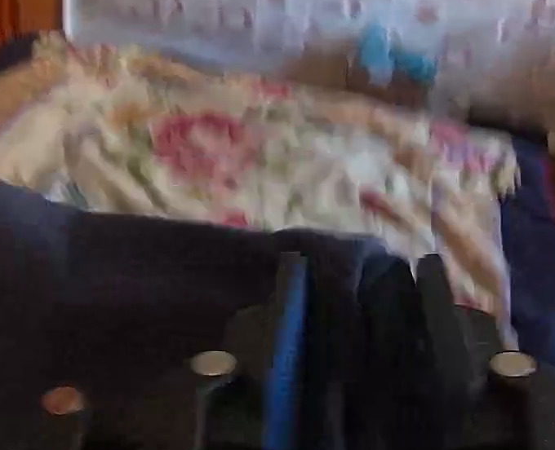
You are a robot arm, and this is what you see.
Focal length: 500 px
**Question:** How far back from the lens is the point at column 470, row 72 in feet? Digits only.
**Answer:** 6.1

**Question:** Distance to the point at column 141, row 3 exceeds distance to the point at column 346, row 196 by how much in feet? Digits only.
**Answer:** 3.3

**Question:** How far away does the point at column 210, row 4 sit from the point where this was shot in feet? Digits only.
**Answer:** 6.5

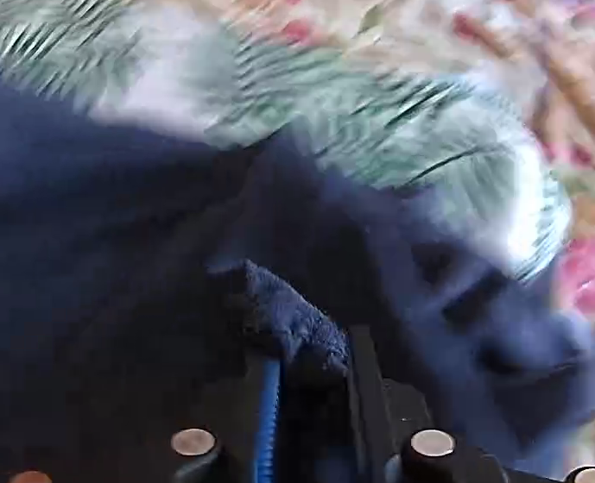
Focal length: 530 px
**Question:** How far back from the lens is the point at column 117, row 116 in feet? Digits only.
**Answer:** 0.7

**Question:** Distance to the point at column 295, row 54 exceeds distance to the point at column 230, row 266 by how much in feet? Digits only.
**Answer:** 0.3

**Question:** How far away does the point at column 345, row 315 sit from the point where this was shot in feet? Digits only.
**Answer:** 0.5

